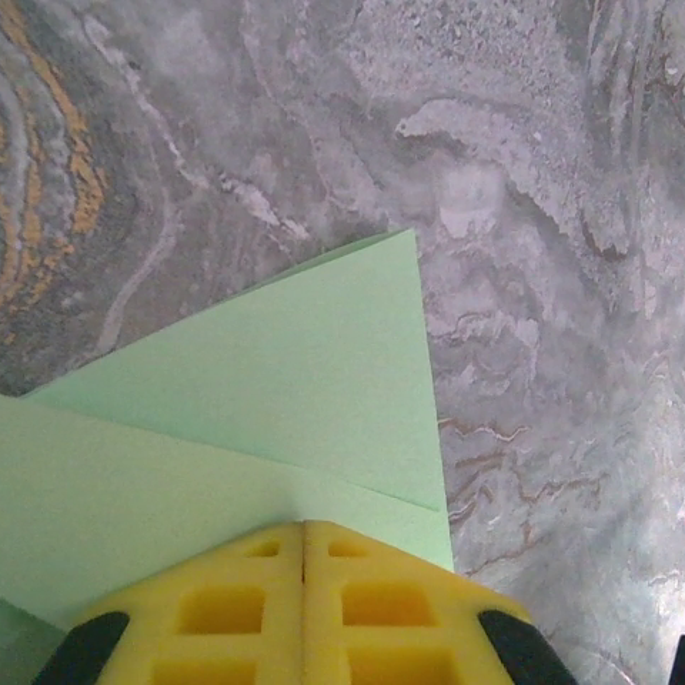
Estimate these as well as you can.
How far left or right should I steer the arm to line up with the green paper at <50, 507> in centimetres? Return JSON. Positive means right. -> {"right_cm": -2.7}
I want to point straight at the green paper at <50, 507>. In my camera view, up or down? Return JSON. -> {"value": "up"}
